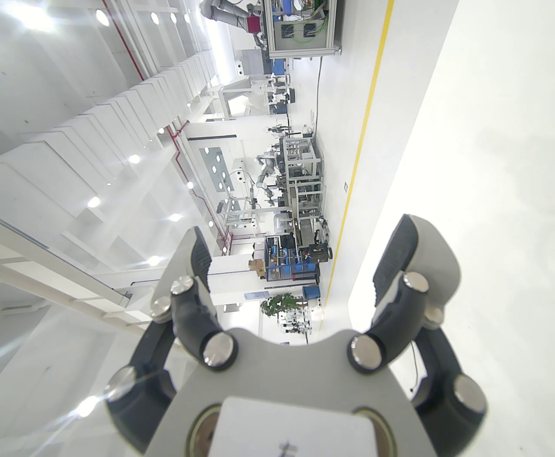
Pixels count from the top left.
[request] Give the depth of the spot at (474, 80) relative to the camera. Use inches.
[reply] around 8.5 in
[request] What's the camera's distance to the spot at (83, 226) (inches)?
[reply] around 134.6 in
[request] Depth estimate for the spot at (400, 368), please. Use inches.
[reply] around 16.9 in
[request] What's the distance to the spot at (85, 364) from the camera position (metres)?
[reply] around 3.618 m
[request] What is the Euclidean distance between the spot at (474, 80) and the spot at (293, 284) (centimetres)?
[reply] around 591.2 cm
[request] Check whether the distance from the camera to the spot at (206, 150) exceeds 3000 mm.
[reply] yes
